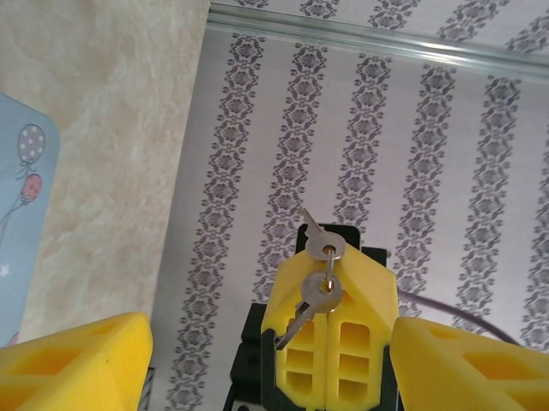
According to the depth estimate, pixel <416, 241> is 26.7 inches from the camera.
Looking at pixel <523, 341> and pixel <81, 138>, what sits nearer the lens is pixel <81, 138>.
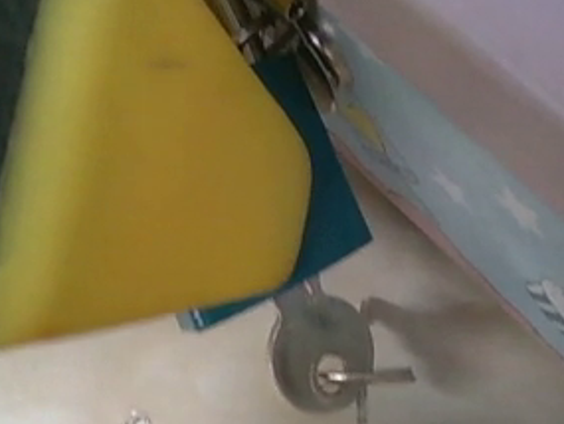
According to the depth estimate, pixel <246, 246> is 3.0 inches from the camera.
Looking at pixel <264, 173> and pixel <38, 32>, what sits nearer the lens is pixel <38, 32>.
